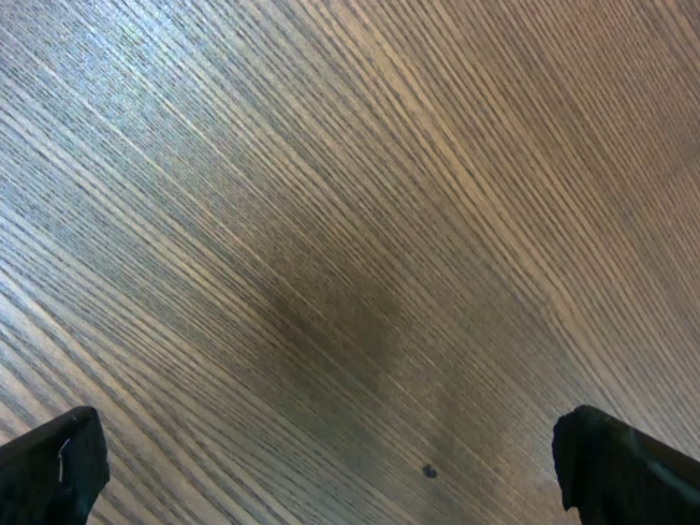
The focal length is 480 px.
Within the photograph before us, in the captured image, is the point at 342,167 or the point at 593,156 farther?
the point at 593,156

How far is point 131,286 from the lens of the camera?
0.147m

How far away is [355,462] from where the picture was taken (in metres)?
0.178

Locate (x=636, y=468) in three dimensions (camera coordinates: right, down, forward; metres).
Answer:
(0.045, 0.033, 0.076)

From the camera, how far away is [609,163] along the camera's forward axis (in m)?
0.184

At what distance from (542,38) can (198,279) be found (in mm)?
145

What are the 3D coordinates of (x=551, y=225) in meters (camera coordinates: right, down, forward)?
(0.076, -0.014, 0.183)

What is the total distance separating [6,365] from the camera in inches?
5.58

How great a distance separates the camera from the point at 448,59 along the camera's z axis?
0.161m

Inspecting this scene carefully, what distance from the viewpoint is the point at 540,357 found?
192 mm

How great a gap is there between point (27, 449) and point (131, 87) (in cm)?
10.5

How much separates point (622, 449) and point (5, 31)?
17.6cm

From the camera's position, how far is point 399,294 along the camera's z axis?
0.172 metres

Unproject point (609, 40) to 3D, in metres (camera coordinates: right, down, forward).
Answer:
(0.095, -0.082, 0.176)

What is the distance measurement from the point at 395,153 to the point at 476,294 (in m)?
0.061

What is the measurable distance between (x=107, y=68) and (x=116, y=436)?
11.5 centimetres

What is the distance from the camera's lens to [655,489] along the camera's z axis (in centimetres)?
7.1

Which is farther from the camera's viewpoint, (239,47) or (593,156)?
(593,156)

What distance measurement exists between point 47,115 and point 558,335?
194 millimetres

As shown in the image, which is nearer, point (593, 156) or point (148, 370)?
point (148, 370)

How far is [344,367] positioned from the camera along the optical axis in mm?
170
